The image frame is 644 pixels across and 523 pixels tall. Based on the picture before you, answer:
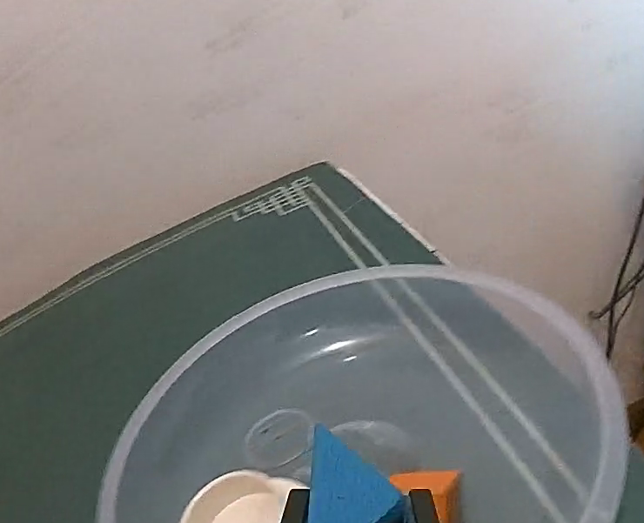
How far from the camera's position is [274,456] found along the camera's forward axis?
0.24 meters

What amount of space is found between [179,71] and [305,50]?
131mm

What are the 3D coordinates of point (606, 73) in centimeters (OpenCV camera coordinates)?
(35.5, -26.1, 59.9)

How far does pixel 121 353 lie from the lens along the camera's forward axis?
1.258 feet

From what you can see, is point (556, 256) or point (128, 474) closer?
point (128, 474)

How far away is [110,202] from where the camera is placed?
557 mm

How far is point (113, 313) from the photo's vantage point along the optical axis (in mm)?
444

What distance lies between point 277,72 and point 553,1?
1.111 feet

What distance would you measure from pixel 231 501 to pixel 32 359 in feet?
1.05

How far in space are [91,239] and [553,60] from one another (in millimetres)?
576

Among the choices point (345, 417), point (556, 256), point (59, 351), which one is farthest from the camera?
point (556, 256)

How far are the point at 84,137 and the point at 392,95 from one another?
0.33m

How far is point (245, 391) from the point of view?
0.28 m

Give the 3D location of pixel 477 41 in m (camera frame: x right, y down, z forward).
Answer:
(0.169, -0.259, 0.563)

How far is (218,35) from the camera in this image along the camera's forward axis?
51.4 cm

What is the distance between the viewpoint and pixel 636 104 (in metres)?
0.62

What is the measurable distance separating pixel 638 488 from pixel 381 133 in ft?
1.58

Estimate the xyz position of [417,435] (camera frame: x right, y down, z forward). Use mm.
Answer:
(42, 77, 227)

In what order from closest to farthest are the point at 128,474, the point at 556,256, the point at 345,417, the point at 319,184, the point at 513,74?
the point at 128,474 → the point at 345,417 → the point at 319,184 → the point at 513,74 → the point at 556,256

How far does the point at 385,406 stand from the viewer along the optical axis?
250 millimetres

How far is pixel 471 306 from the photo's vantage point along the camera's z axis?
0.867 feet

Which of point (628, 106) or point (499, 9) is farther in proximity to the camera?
point (628, 106)

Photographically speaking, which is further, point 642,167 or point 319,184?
point 642,167
